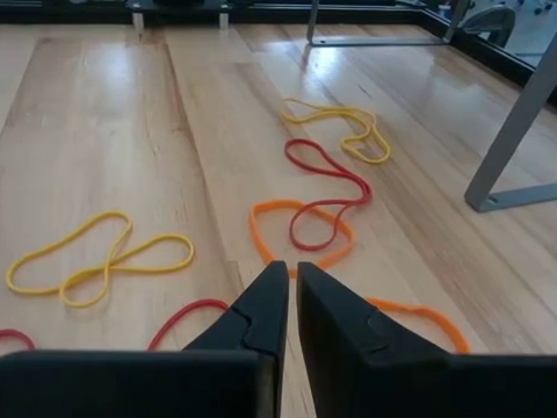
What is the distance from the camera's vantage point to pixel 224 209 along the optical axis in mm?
235

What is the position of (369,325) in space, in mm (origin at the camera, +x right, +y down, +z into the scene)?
(16, 21, 68)

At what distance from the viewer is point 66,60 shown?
1.207ft

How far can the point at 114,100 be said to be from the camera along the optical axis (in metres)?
0.321

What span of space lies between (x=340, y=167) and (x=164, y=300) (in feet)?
0.531

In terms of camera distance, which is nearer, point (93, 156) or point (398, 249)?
point (398, 249)

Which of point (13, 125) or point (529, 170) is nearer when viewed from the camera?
point (13, 125)

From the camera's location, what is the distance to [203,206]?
23.5 centimetres

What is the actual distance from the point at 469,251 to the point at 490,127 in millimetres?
185

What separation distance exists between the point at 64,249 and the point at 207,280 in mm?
80

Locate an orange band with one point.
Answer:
(298, 226)

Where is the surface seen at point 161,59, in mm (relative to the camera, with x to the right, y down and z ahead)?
(-124, -158, 393)

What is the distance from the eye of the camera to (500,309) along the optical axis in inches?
8.00

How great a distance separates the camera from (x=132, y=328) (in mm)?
169

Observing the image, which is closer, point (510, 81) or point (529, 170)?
point (529, 170)

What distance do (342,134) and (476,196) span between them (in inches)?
4.50

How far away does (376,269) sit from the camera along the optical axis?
0.701 ft

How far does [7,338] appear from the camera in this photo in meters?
0.158
